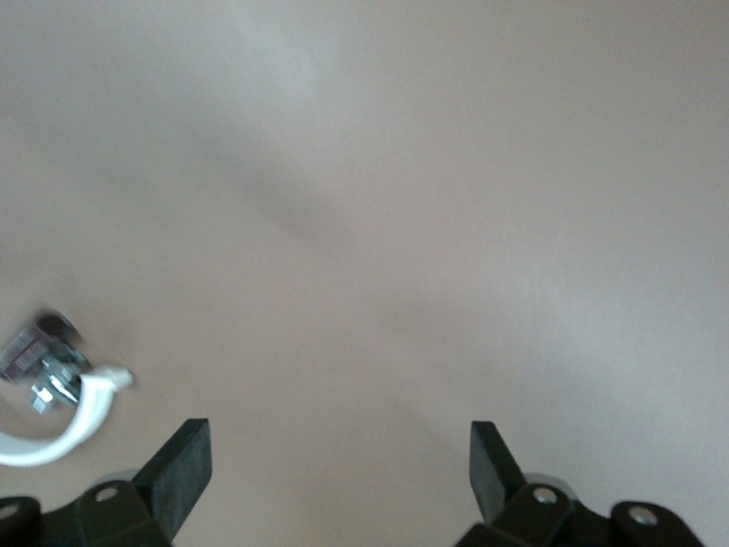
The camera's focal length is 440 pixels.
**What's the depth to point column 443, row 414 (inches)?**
14.5 in, roughly.

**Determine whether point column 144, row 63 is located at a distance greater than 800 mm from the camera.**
no

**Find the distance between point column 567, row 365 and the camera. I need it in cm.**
It's roughly 35.4 cm from the lens.

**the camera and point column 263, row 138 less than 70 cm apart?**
yes

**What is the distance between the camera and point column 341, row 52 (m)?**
Looks like 0.328 m.

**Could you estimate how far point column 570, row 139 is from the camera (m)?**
Somewhere near 0.326 m.

